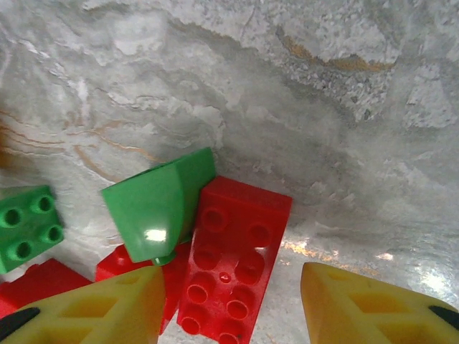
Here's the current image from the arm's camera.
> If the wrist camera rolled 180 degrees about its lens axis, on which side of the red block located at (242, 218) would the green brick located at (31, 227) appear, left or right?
Right.
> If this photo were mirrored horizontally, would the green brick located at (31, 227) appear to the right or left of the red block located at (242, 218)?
Right.
